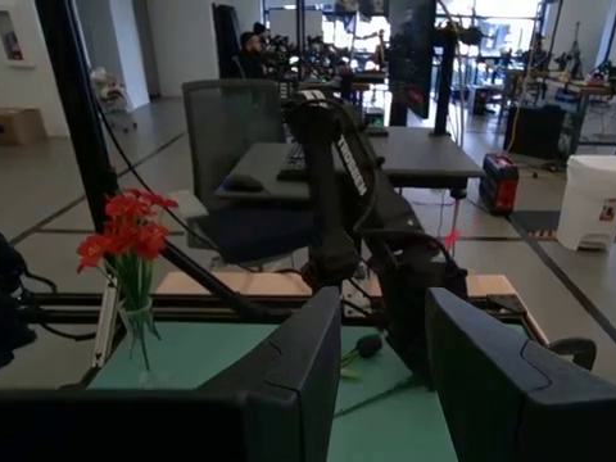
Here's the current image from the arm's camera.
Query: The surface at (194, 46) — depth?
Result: 227 inches
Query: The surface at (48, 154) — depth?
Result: 189 inches
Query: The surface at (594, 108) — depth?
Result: 182 inches
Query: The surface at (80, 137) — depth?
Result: 25 inches
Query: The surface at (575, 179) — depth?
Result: 103 inches
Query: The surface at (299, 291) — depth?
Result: 34 inches
